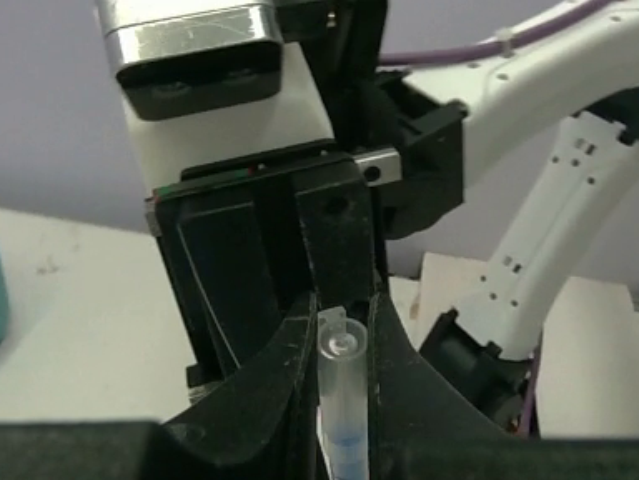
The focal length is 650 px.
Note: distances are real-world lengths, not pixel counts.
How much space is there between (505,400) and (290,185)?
0.372 metres

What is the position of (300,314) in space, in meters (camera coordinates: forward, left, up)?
(0.131, 0.004, -0.015)

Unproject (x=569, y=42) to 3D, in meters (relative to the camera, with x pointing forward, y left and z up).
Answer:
(0.352, -0.141, 0.111)

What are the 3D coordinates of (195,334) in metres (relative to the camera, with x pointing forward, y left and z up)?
(0.220, 0.041, -0.031)

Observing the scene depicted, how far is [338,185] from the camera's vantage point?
184 mm

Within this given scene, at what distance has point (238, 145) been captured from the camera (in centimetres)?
19.8

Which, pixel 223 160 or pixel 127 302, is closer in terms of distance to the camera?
pixel 223 160

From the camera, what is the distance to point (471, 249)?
32.88 inches

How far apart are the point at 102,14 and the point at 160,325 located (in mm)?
601

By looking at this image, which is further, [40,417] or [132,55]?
[40,417]

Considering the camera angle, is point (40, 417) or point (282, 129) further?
point (40, 417)

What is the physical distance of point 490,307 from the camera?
19.78 inches

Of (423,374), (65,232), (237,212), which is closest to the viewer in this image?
(423,374)

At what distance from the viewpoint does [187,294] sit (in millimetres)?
204

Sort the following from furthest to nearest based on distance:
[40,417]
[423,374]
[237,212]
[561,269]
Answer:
[40,417], [561,269], [237,212], [423,374]

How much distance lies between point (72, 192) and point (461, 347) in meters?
0.618

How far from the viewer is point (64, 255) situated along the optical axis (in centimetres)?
81.2

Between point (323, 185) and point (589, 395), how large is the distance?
0.585 metres

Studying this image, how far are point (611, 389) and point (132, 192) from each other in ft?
2.109

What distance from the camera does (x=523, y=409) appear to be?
523 mm

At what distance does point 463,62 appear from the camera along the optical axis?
352 mm

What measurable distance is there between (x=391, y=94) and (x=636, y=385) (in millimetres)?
515

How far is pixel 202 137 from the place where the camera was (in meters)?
0.195
